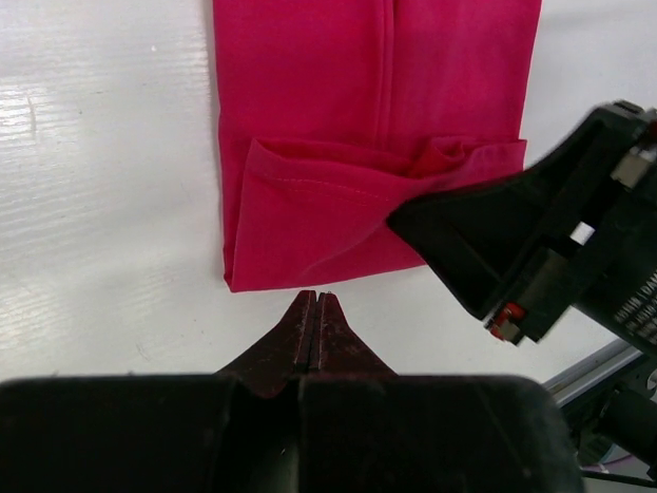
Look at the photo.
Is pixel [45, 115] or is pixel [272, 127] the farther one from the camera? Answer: pixel [272, 127]
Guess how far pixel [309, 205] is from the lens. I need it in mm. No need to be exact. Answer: ~225 mm
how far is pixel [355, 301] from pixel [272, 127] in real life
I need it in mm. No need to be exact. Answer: ~121 mm
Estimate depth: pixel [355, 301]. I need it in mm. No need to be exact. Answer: ~268 mm
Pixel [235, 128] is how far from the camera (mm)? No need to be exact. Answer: ~203 mm
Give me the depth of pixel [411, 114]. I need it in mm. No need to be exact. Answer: ~238 mm
